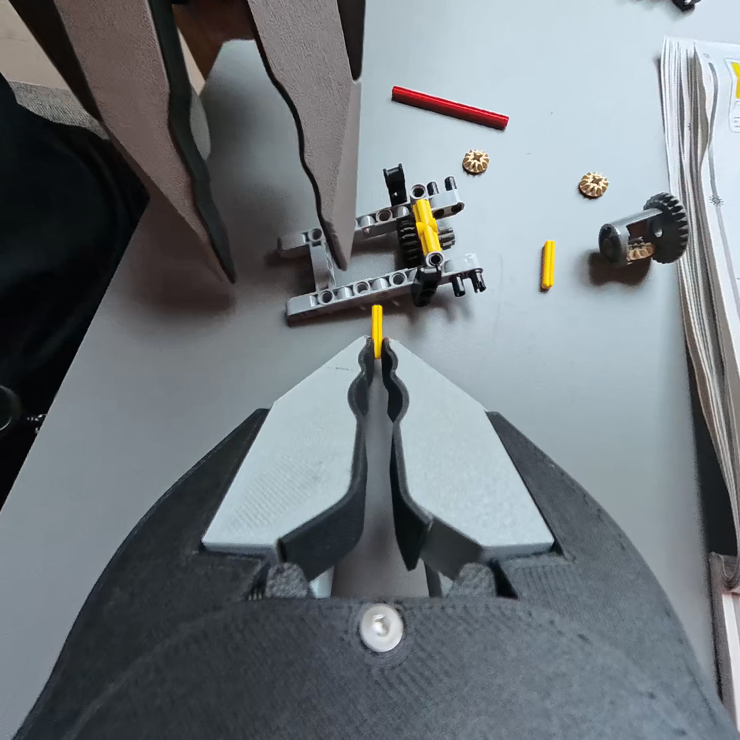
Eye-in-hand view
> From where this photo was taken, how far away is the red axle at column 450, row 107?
191 millimeters
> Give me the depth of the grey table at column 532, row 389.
152 millimeters
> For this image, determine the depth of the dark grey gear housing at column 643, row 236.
163 millimeters
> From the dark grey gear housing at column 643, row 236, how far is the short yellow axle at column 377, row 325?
128 millimeters
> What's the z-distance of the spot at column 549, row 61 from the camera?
200 millimeters
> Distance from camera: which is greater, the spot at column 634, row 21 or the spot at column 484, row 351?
the spot at column 634, row 21
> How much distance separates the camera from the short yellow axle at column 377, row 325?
152 millimeters
